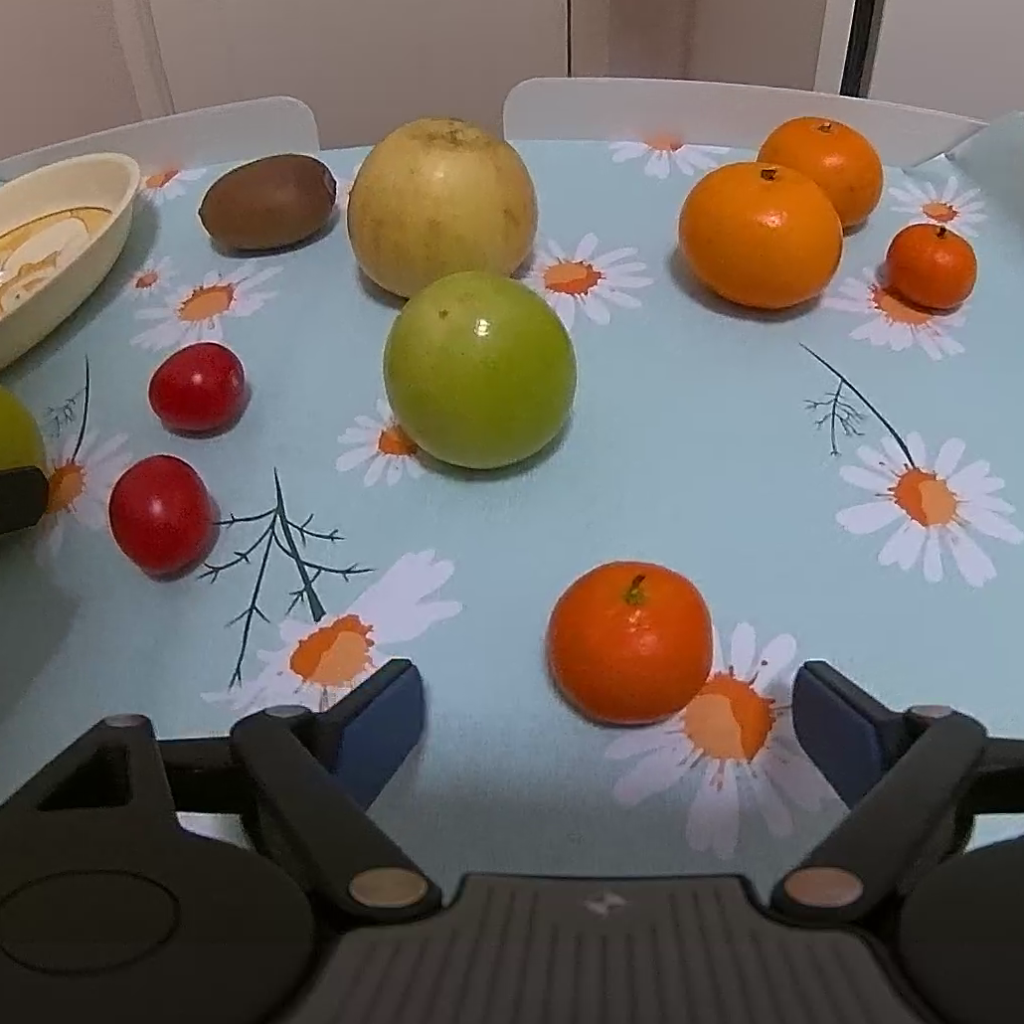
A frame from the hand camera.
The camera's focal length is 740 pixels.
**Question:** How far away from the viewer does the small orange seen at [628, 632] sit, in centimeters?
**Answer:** 15.1 cm

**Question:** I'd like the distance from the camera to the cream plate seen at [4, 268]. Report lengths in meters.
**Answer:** 0.298 m

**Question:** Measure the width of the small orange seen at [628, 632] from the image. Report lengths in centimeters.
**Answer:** 3.6 cm

